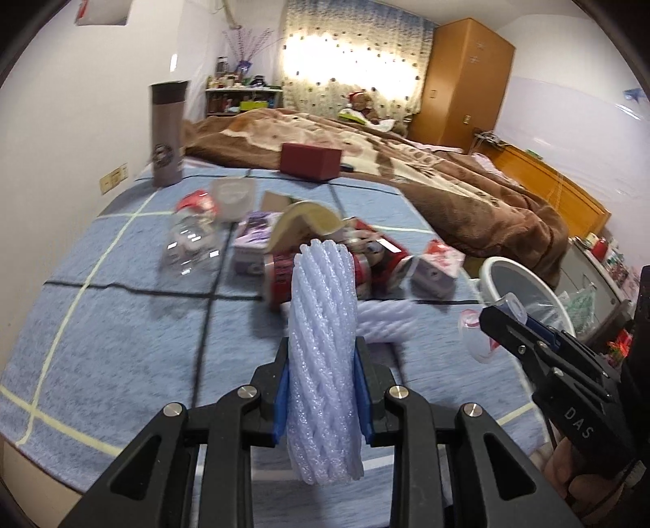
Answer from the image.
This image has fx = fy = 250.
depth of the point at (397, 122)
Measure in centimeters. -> around 220 centimeters
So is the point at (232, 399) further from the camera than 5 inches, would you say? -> no
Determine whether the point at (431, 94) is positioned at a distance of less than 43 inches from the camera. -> no
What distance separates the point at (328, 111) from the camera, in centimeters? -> around 221 centimeters
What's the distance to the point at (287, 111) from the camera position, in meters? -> around 1.45 meters
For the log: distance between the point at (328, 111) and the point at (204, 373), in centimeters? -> around 277 centimeters
